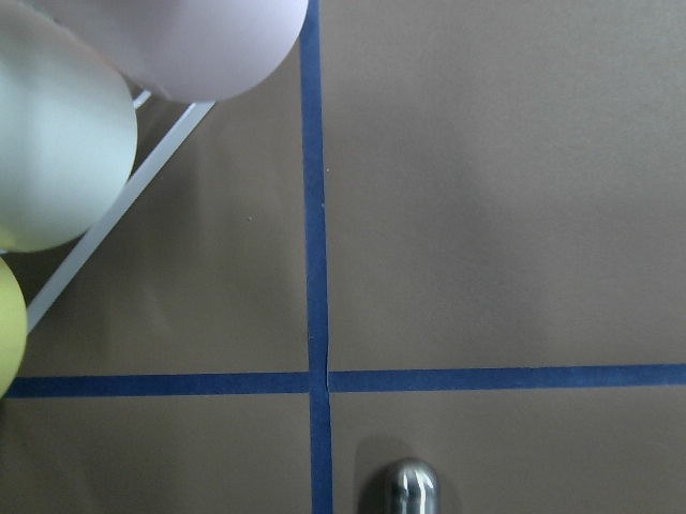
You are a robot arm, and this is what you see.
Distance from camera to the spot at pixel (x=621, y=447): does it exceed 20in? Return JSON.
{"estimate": false}
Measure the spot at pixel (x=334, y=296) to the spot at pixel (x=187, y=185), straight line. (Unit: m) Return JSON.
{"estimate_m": 0.090}
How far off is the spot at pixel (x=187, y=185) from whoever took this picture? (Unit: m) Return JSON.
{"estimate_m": 0.242}
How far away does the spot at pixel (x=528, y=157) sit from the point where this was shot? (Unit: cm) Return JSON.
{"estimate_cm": 23.6}
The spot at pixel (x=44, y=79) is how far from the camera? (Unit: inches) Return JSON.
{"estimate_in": 4.9}
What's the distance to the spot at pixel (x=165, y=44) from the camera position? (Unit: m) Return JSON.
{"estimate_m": 0.133}
